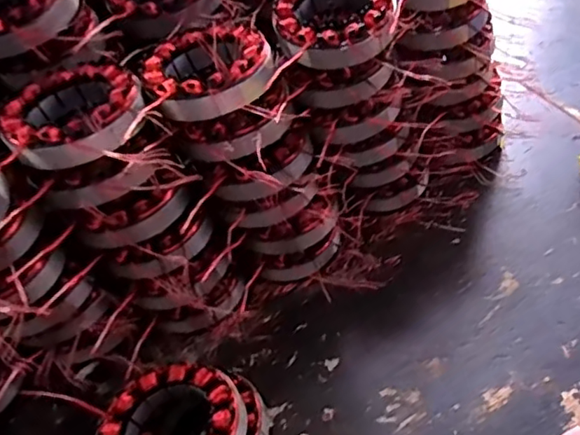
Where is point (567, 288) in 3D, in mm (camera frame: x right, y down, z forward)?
(228, 58, 422)

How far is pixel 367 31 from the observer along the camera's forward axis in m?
0.391

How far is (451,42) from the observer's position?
44.2 cm

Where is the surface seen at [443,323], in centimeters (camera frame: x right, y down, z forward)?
(12.4, 8.6, 43.2)

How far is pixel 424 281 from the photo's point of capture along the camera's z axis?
46.3 cm

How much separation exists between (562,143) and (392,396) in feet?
1.029

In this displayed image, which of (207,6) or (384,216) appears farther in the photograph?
(384,216)

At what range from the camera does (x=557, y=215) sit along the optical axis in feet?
1.556

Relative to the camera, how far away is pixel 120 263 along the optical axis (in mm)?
437

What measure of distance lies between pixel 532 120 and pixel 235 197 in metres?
0.328

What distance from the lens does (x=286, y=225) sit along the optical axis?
1.507 feet

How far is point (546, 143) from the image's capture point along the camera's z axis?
0.530 metres

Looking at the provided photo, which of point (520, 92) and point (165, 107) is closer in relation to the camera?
point (165, 107)

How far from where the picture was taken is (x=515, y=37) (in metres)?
0.659

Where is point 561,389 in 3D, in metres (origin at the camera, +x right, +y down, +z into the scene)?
(0.196, 0.124, 0.367)

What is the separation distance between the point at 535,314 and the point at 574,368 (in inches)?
2.15

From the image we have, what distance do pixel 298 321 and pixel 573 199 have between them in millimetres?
274

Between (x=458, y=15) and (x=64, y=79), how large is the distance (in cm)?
28.8

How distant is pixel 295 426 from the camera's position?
1.328 feet

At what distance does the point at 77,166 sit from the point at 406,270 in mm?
257

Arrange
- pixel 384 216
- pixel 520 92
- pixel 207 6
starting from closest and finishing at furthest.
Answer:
1. pixel 207 6
2. pixel 384 216
3. pixel 520 92

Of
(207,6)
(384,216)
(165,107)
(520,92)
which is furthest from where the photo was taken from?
(520,92)

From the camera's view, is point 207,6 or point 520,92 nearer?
point 207,6
